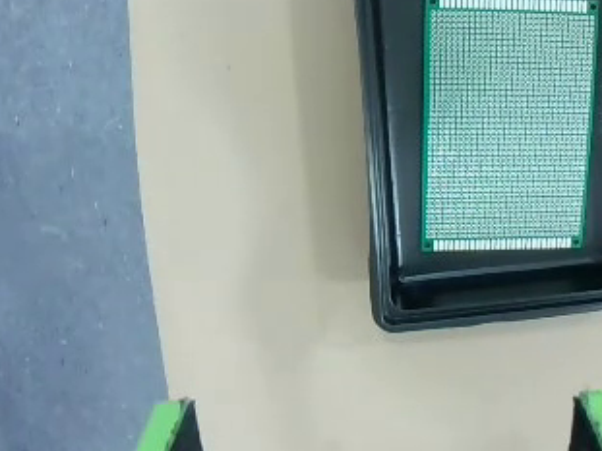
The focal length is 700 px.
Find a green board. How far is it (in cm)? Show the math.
Pixel: (508, 60)
Endpoints: (425, 123), (591, 125)
Size in pixels = √((591 - 425)² + (125 - 123)²) = 166 px
Actual size ≈ 7.9 cm
Depth = focal length × actual size / size in pixels = 700 × 7.9 / 166 = 33.3 cm
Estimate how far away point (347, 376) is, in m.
0.350
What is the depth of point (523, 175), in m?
0.322
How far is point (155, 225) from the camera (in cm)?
32.0
